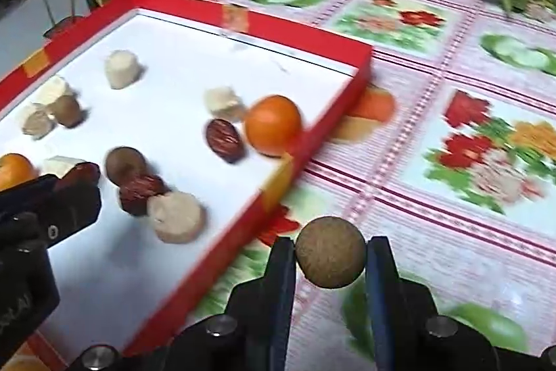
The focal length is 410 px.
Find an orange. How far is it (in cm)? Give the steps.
Pixel: (271, 122)
Endpoints: (252, 146), (294, 104)
Span in pixels = √((294 - 252)² + (146 - 104)²) = 59 px
True span ≈ 3.2 cm
Depth = focal length · true span / span in pixels = 410 · 3.2 / 59 = 22.2 cm
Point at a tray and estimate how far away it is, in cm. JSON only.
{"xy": [118, 265], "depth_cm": 17.9}
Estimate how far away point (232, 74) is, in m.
0.288
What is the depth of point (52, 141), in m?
0.240
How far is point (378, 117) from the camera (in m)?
0.259
